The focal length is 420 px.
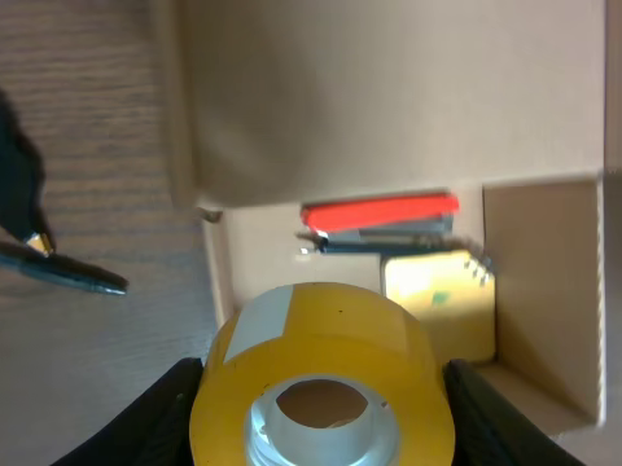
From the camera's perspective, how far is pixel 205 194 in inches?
6.54

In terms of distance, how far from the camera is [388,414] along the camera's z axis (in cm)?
7.8

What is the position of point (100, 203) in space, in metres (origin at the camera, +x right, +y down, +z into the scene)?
(-0.126, -0.017, 0.253)

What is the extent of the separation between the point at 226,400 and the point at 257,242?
199 mm

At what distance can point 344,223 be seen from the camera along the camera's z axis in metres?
0.255

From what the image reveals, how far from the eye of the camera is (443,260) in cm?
28.3

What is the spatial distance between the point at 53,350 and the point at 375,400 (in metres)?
0.248

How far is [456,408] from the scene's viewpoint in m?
0.077

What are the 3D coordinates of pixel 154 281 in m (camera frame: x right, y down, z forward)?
(-0.097, 0.030, 0.263)

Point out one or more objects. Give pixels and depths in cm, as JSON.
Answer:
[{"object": "black pen", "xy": [25, 254], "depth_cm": 24.5}]

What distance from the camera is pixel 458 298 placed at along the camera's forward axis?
28.7 centimetres

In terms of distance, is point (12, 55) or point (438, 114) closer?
point (438, 114)

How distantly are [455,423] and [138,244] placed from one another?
8.94 inches

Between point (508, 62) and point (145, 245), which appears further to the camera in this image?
point (145, 245)

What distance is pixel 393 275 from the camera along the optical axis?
0.279m

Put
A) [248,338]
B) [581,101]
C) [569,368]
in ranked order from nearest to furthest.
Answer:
1. [248,338]
2. [581,101]
3. [569,368]

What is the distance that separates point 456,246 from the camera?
0.975 ft

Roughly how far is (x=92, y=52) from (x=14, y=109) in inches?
2.13
